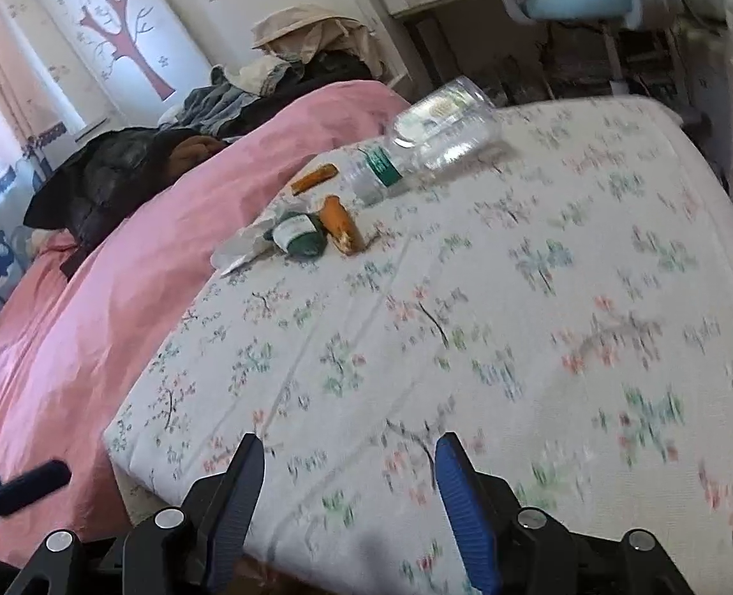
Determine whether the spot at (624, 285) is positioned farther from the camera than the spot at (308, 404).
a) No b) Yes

a

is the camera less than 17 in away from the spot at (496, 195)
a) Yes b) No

a

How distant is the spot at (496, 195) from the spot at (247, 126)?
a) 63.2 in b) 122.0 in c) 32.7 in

c

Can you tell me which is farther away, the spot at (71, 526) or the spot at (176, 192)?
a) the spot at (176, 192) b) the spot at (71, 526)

a

